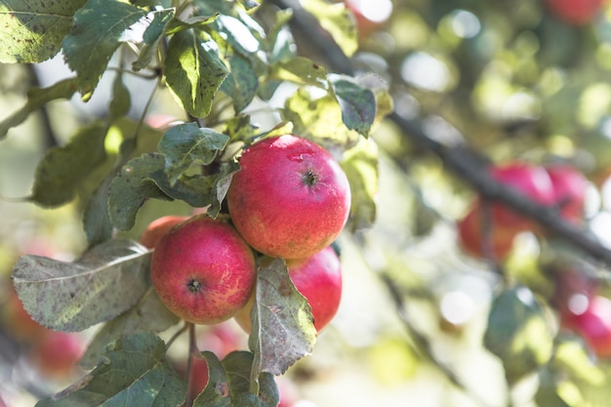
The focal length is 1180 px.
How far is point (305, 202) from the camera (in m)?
0.650
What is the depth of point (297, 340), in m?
0.641
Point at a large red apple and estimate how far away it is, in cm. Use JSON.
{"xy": [289, 197], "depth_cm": 64.9}
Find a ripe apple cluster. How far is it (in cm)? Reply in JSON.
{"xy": [254, 230], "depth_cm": 65.7}
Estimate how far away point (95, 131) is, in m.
0.774
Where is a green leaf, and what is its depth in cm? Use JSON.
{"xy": [82, 285], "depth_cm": 67.7}
